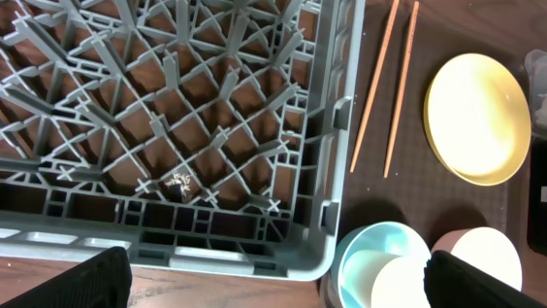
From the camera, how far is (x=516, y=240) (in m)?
0.45

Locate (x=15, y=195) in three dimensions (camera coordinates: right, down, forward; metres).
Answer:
(-0.238, 0.038, 0.291)

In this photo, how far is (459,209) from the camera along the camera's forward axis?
0.43 meters

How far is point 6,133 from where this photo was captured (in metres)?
0.29

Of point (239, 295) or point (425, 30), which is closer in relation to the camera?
point (239, 295)

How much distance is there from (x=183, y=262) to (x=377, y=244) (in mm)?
234

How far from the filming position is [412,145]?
0.42 meters

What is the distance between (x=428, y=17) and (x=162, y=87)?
0.38m

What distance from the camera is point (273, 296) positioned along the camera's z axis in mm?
355

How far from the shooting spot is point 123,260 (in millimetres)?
93

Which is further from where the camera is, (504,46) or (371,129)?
(504,46)

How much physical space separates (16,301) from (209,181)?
0.916 ft

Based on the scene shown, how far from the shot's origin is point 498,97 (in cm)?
45.3

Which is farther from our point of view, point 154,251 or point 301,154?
point 301,154

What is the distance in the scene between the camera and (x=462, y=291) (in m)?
0.08

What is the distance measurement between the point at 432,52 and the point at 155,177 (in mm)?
401

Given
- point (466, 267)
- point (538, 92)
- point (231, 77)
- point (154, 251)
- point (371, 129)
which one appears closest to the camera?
point (466, 267)

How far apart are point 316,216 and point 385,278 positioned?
87 mm

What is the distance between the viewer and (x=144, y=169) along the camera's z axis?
1.038ft

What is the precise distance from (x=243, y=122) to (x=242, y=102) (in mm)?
28

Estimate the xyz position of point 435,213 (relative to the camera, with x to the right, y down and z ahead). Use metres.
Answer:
(0.219, 0.080, 0.419)

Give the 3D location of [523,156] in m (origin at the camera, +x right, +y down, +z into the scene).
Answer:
(0.359, 0.004, 0.443)

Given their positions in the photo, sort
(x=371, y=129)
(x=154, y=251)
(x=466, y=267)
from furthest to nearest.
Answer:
1. (x=371, y=129)
2. (x=154, y=251)
3. (x=466, y=267)
